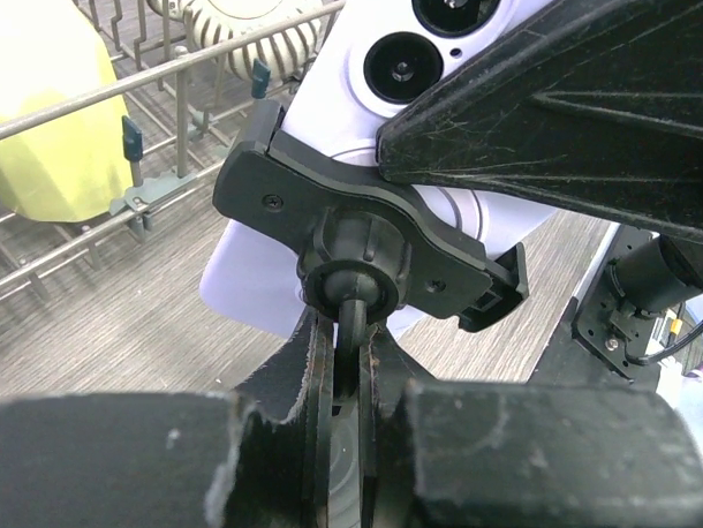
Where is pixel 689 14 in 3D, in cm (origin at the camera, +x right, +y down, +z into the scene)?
(5.6, -4.2, 7.4)

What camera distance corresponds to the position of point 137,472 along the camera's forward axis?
0.031 metres

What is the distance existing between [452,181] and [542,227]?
0.394 metres

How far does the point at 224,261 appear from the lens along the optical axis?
147 mm

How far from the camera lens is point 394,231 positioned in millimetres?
114

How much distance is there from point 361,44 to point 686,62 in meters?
0.061

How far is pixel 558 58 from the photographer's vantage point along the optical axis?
0.266 feet

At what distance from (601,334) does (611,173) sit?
0.360 meters

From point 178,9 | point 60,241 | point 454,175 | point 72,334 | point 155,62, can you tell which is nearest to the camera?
point 454,175

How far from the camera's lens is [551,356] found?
38.6 cm

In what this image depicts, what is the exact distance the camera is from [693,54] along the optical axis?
7.9 centimetres

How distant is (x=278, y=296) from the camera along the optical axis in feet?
0.514

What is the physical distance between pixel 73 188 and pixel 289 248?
0.564 feet

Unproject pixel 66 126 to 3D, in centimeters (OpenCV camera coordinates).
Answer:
(-13.1, -6.3, 20.7)

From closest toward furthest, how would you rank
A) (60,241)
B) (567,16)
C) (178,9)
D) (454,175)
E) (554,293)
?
(567,16) → (454,175) → (60,241) → (178,9) → (554,293)

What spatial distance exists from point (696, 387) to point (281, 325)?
455 mm

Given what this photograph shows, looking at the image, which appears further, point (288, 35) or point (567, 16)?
point (288, 35)

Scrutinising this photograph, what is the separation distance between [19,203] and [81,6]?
0.246m

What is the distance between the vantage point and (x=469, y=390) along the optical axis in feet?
0.115

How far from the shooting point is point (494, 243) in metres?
0.128

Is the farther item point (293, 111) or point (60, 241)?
point (60, 241)

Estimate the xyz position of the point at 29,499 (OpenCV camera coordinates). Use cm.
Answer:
(-2.1, 1.6, 3.0)

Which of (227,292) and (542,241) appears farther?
(542,241)
